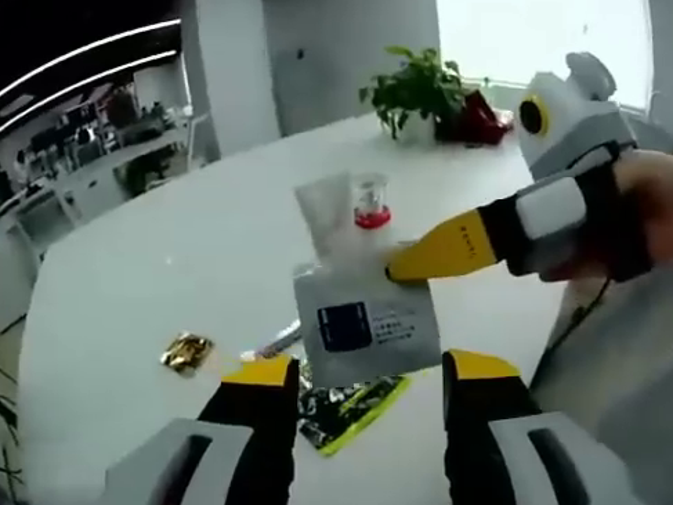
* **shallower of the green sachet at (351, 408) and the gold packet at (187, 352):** the green sachet
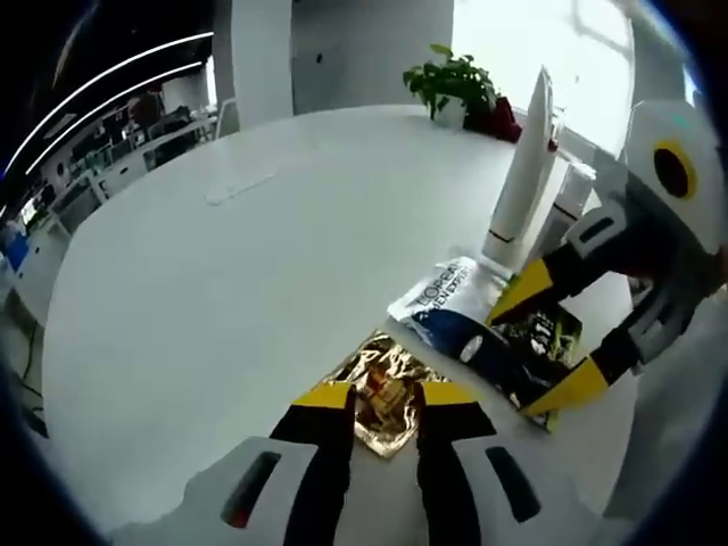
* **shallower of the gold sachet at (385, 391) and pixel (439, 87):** the gold sachet at (385, 391)
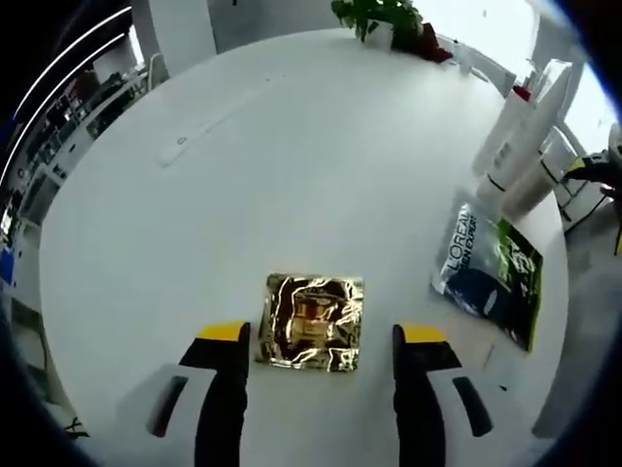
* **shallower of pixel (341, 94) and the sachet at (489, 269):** the sachet at (489, 269)
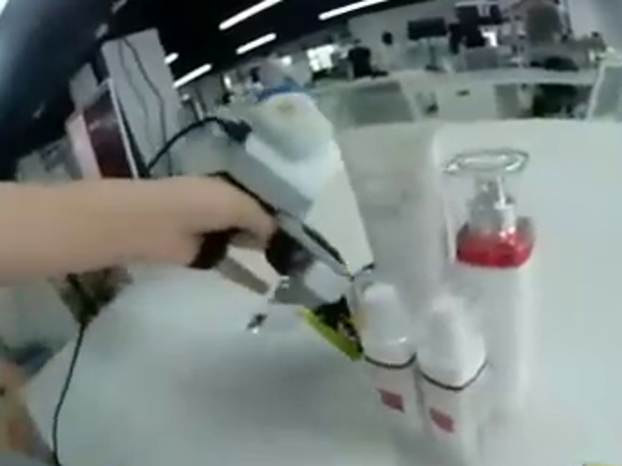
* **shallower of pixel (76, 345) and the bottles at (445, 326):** the bottles at (445, 326)
